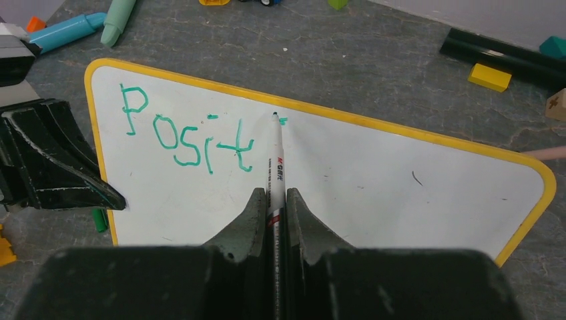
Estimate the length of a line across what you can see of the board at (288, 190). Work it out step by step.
Physical span ≈ 35.1 cm
Endpoints: (96, 147), (519, 242)
Span in pixels = √((519 − 96)² + (242 − 147)²) = 434 px
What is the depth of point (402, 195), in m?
0.21
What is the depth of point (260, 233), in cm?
8.9
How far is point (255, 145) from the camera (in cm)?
21.9
